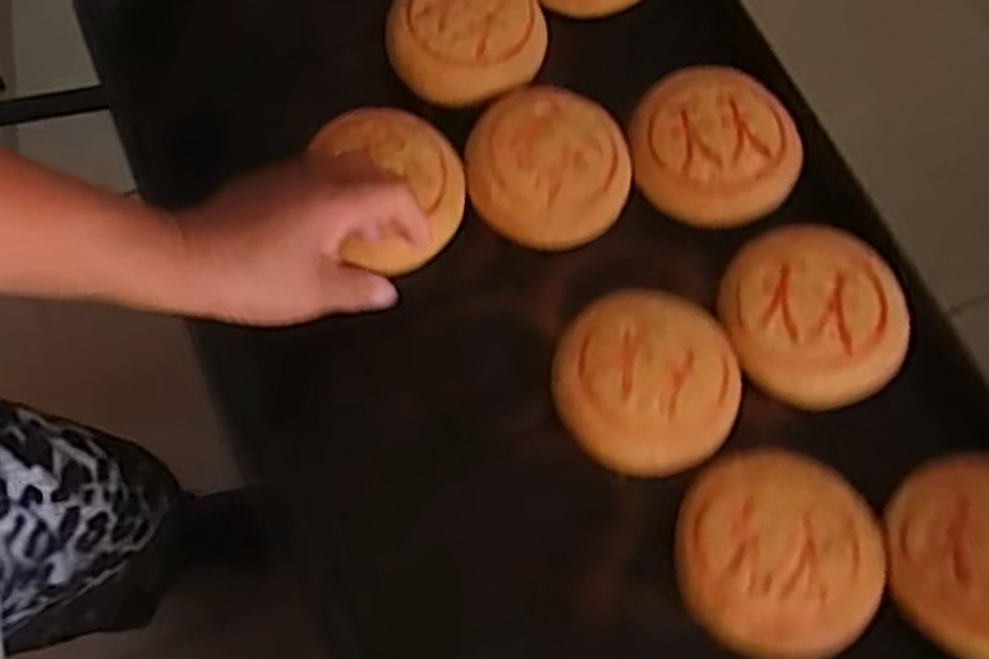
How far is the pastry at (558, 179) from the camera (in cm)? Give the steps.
Endpoints: (465, 169), (632, 169)
Physical size ~ 10.1 cm
Size in the image = 632 - 465 = 167 px
Focal length ~ 980 px
Depth = focal length * physical size / size in the image = 980 * 10.1 / 167 = 59.3 cm
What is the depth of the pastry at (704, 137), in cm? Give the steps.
Endpoints: (629, 148), (803, 148)
Physical size ~ 10.6 cm
Size in the image = 803 - 629 = 174 px
Depth = focal length * physical size / size in the image = 980 * 10.6 / 174 = 59.7 cm
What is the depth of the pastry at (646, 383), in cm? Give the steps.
Endpoints: (551, 383), (742, 383)
Physical size ~ 10.6 cm
Size in the image = 742 - 551 = 191 px
Depth = focal length * physical size / size in the image = 980 * 10.6 / 191 = 54.4 cm
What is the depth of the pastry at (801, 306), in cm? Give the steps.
Endpoints: (719, 317), (910, 317)
Physical size ~ 10.9 cm
Size in the image = 910 - 719 = 191 px
Depth = focal length * physical size / size in the image = 980 * 10.9 / 191 = 55.9 cm
